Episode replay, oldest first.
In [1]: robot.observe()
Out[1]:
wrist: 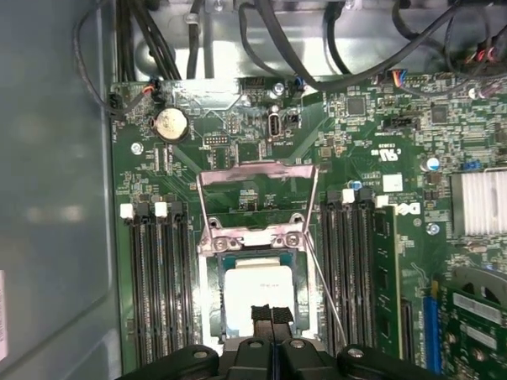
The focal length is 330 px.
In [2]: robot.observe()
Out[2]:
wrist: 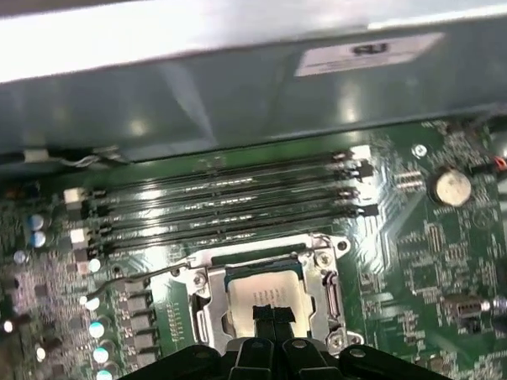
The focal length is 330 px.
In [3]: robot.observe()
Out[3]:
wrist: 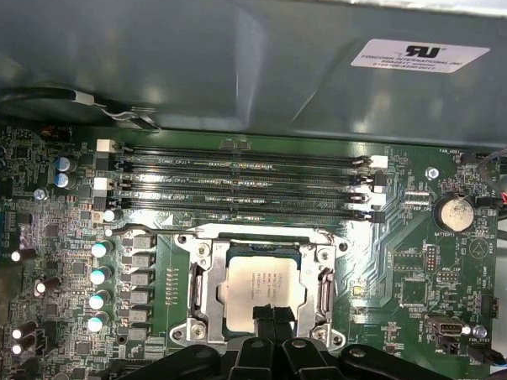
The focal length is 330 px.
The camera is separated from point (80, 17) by 0.087 m.
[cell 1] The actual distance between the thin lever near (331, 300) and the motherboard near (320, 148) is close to 0.101 m.
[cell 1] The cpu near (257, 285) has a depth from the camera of 0.212 m.
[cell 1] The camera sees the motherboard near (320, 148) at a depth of 0.222 m.
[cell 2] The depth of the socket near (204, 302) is 0.185 m.
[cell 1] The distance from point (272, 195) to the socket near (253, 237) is 0.030 m.
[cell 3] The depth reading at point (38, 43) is 0.102 m.
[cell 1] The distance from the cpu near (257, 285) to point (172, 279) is 0.055 m.
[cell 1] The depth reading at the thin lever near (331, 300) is 0.221 m.
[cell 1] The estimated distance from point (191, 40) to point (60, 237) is 0.159 m.
